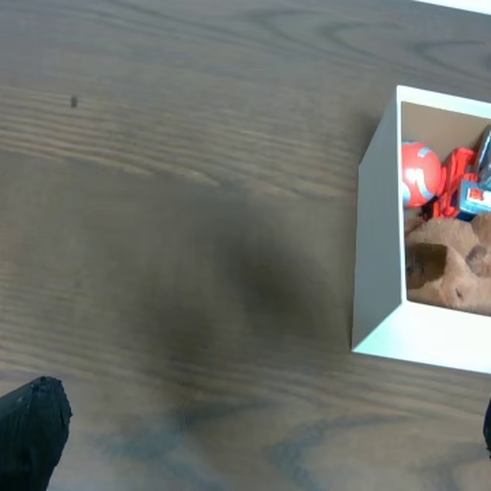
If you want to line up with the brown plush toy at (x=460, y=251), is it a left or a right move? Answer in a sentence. From the hand's current position, the brown plush toy at (x=460, y=251) is to the right.
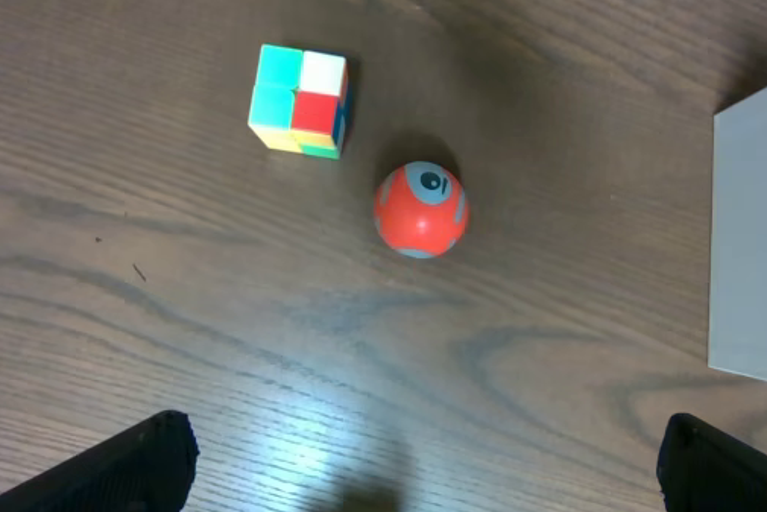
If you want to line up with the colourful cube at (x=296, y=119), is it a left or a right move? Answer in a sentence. From the hand's current position, the colourful cube at (x=296, y=119) is to the left.
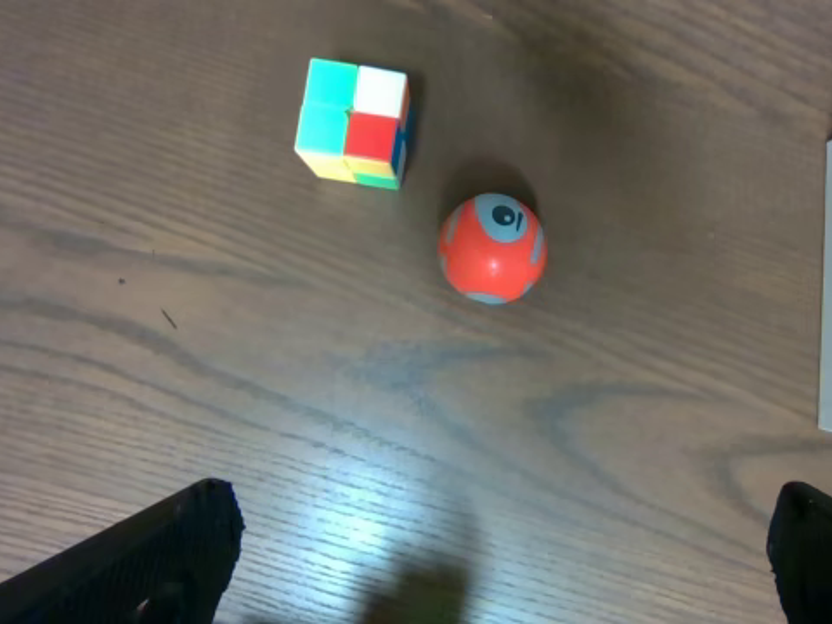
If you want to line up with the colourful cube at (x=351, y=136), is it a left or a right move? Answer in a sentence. From the hand's current position, the colourful cube at (x=351, y=136) is to the left.
